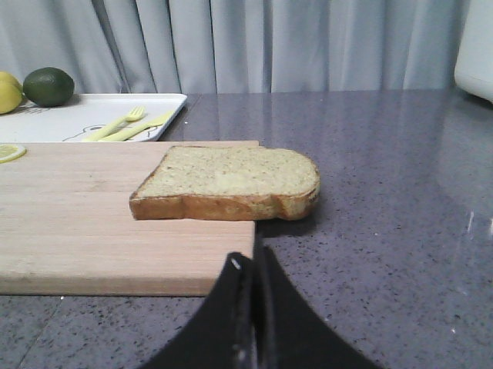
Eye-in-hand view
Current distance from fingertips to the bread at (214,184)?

0.182 metres

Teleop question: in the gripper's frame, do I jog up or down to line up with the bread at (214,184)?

down

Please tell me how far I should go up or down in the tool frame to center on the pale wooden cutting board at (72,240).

down: 0.063 metres

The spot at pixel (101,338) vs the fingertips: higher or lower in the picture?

lower

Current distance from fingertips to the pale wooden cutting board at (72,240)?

0.191 metres

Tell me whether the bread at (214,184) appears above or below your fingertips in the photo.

above

